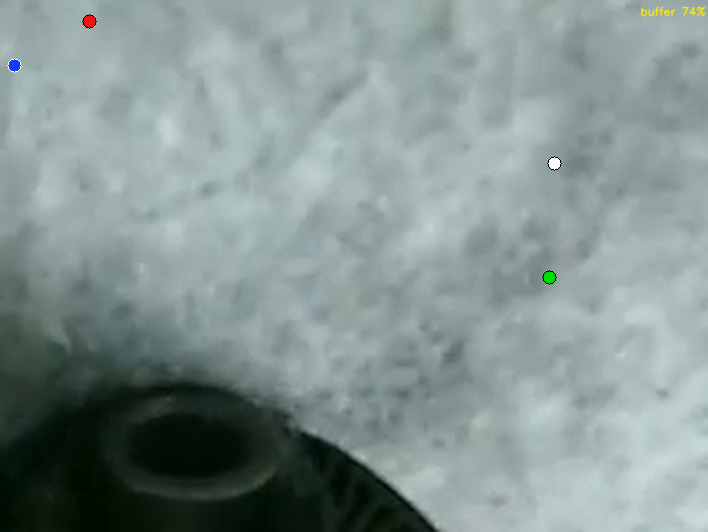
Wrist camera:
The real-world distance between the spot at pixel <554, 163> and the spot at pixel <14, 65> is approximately 46 mm.
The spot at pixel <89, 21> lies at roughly 85 mm from the camera.
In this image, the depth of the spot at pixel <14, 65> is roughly 86 mm.
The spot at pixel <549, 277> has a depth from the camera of 109 mm.
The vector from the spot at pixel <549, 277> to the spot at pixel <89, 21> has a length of 48 mm.
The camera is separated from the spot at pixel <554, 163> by 101 mm.
